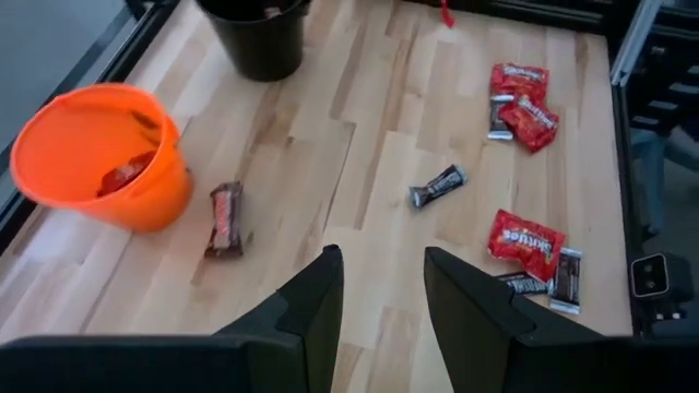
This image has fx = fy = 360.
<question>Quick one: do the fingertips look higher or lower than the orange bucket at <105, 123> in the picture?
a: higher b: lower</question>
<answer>b</answer>
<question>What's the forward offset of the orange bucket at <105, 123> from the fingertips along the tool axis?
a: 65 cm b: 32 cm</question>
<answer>b</answer>
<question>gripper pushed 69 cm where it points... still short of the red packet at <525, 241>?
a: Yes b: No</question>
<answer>b</answer>
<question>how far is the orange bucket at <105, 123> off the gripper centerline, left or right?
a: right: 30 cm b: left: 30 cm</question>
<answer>b</answer>
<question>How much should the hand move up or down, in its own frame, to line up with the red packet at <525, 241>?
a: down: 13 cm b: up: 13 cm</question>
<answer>a</answer>
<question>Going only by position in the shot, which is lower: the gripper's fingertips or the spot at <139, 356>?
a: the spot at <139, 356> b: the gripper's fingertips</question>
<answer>a</answer>
